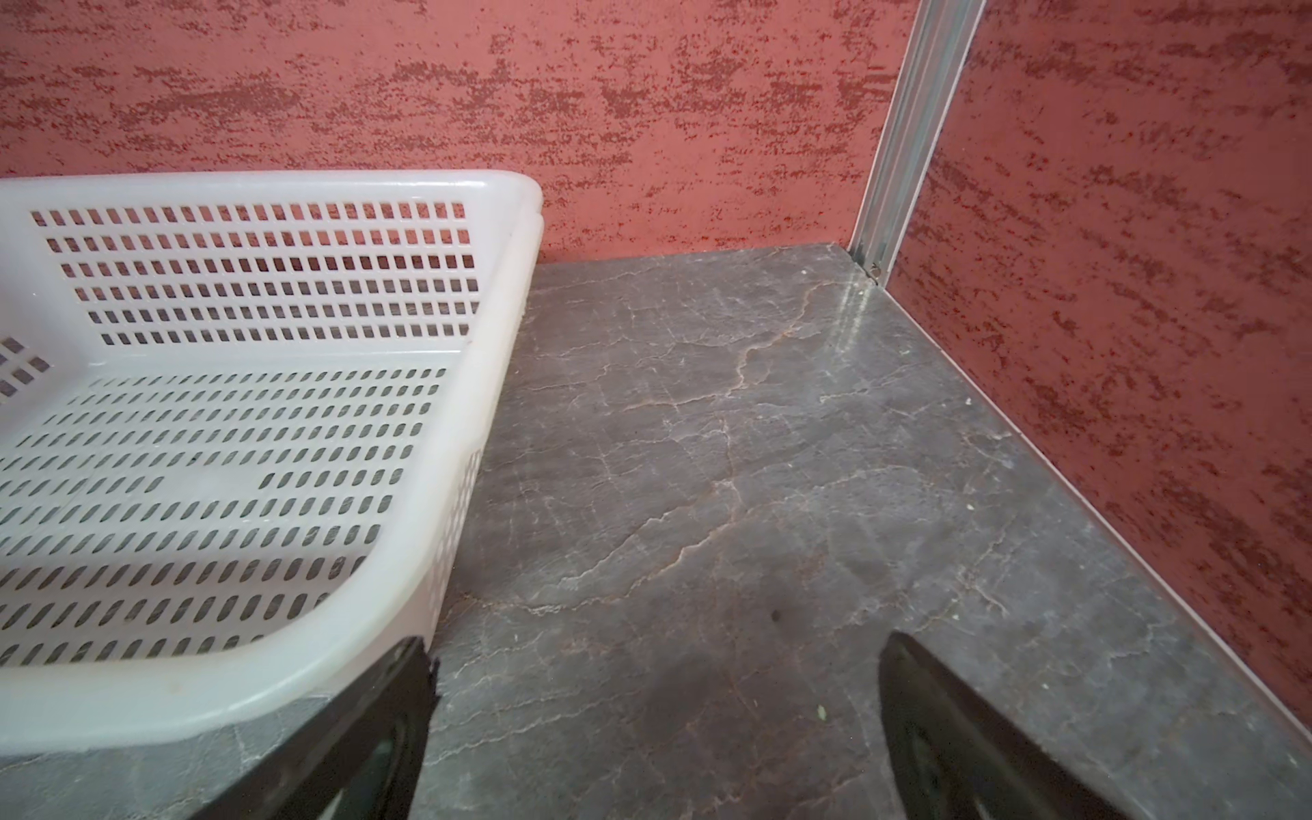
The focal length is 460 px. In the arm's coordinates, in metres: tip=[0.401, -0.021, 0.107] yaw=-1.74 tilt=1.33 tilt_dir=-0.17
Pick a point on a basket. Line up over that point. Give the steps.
Basket: pixel (257, 334)
Spot straight below the gripper: (657, 789)
Offset right in the image ≈ -0.258 m
Offset up in the image ≈ 0.214 m
Image right, in the arm's axes = (cos(yaw), sin(yaw)) = (cos(-1.74), sin(-1.74)) = (-0.168, -0.986)
Image up, in the arm's axes = (-sin(yaw), cos(yaw)) = (0.986, -0.168)
Move = offset right × image right + offset up × image up = -0.258 × (-0.168, -0.986) + 0.214 × (0.986, -0.168) = (0.254, 0.218) m
Goal = tip + move = (0.401, -0.021) + (0.254, 0.218) = (0.655, 0.197) m
Length of the move = √(0.254² + 0.218²) = 0.335 m
Lined up already (within 0.02 m)? 0.335 ≥ 0.02, so no
